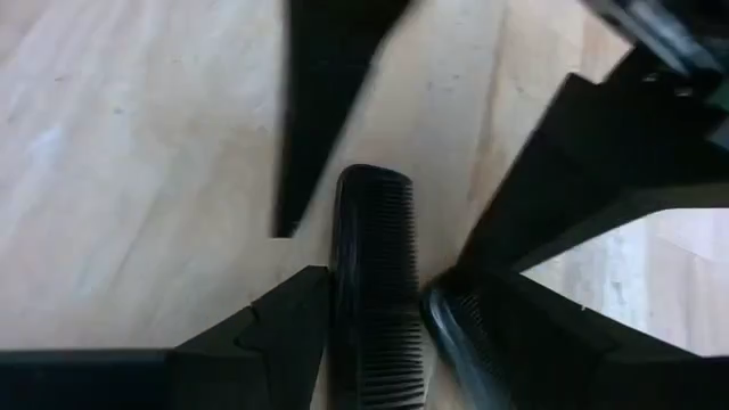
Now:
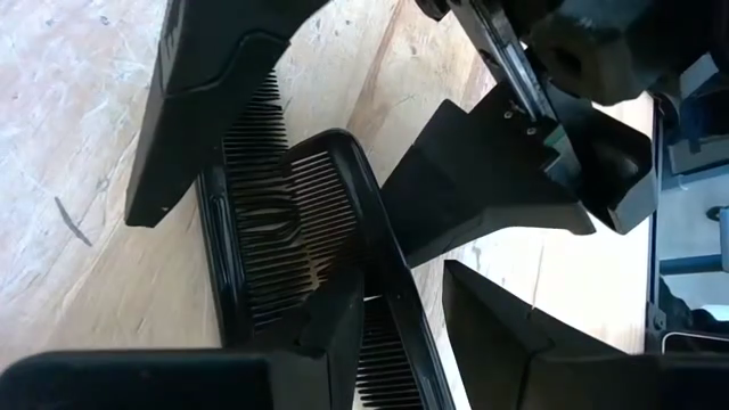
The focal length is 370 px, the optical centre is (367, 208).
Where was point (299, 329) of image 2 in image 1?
on the gripper
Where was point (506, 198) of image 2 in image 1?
moved
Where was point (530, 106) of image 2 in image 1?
moved
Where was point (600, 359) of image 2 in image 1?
on the gripper
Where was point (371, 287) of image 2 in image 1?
moved
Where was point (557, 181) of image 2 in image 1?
moved
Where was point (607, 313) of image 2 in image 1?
out of view
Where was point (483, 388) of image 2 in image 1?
on the gripper
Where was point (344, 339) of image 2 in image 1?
on the gripper
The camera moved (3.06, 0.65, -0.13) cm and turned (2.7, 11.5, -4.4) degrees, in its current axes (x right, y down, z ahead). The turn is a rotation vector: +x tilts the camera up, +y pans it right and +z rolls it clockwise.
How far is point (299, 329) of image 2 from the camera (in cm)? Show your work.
Same point in image 1: it moves with the camera, so can't triangulate
Estimated depth ≈ 6.5 cm
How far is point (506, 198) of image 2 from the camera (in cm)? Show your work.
Same point in image 1: it moved, so can't triangulate
Estimated depth ≈ 10.5 cm
